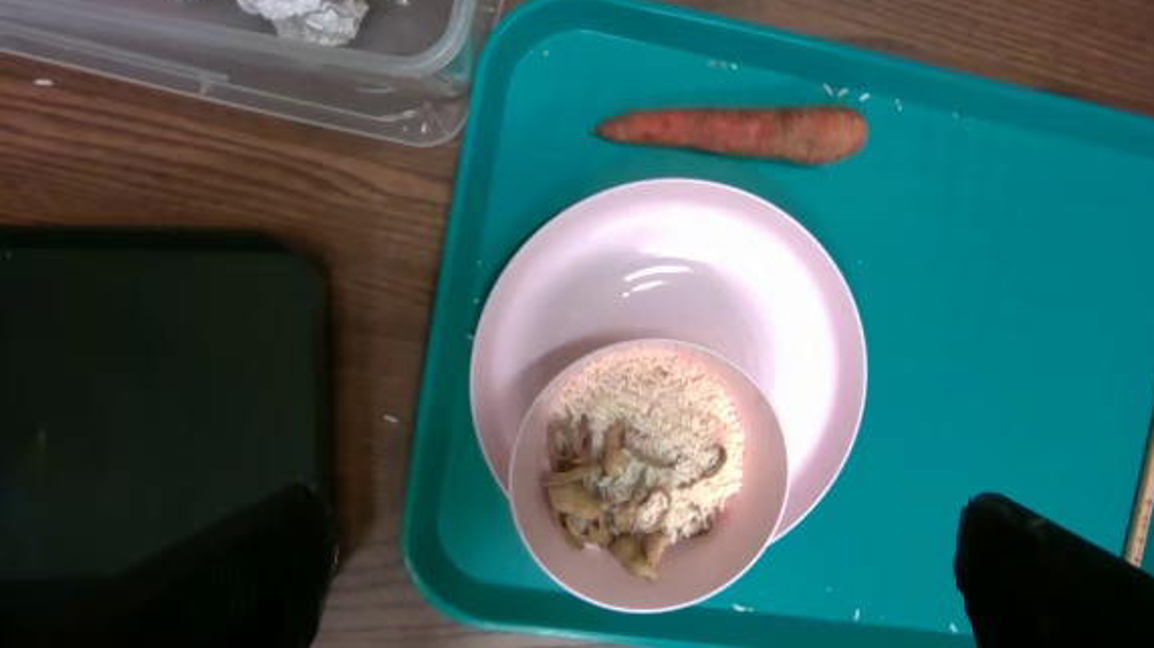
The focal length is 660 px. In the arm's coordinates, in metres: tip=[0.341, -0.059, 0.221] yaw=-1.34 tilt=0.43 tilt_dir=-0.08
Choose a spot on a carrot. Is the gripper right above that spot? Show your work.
Carrot: pixel (818, 134)
Going straight down, the gripper lands at: (579, 335)
Gap right in the picture ≈ 0.105 m
Gap up in the picture ≈ 0.094 m
Picture right, in the arm's axes = (cos(yaw), sin(yaw)) = (cos(-1.34), sin(-1.34)) = (0.229, -0.973)
Picture up, in the arm's axes = (-sin(yaw), cos(yaw)) = (0.973, 0.229)
Move = gap right · picture right + gap up · picture up = 0.105 · (0.229, -0.973) + 0.094 · (0.973, 0.229) = (0.116, -0.081) m
Goal = tip + move = (0.341, -0.059) + (0.116, -0.081) = (0.457, -0.140) m
Length of the move = √(0.116² + (-0.081)²) = 0.141 m
Lined up (within 0.02 m)? 0.141 ≥ 0.02, so no
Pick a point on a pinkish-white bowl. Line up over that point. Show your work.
Pinkish-white bowl: pixel (707, 564)
Going straight down, the gripper lands at: (579, 335)
Gap right in the picture ≈ 0.058 m
Gap up in the picture ≈ -0.103 m
Picture right, in the arm's axes = (cos(yaw), sin(yaw)) = (cos(-1.34), sin(-1.34)) = (0.229, -0.973)
Picture up, in the arm's axes = (-sin(yaw), cos(yaw)) = (0.973, 0.229)
Move = gap right · picture right + gap up · picture up = 0.058 · (0.229, -0.973) + (-0.103) · (0.973, 0.229) = (-0.087, -0.080) m
Goal = tip + move = (0.341, -0.059) + (-0.087, -0.080) = (0.254, -0.139) m
Length of the move = √((-0.087)² + (-0.080)²) = 0.118 m
Lined up to begin with (within 0.02 m)? 0.118 ≥ 0.02, so no
